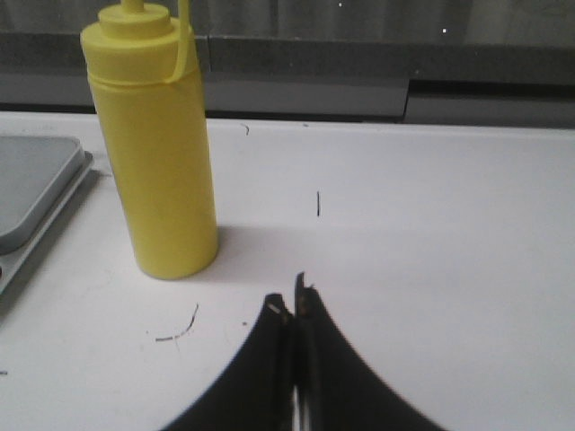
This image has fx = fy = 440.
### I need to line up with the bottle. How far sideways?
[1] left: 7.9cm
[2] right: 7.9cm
[1]

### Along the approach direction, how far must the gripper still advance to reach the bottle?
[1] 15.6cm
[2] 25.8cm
[1]

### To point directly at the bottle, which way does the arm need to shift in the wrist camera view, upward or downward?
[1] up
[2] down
[1]

